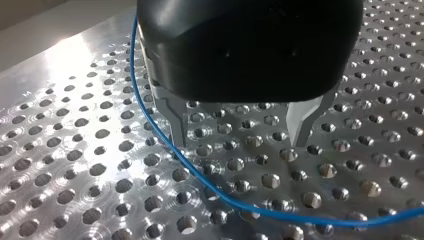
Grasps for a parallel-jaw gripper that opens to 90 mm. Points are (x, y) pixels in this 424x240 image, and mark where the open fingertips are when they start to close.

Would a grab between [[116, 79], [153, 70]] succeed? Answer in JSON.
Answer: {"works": true}

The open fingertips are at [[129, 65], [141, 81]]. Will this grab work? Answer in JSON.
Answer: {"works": false, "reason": "too_narrow"}

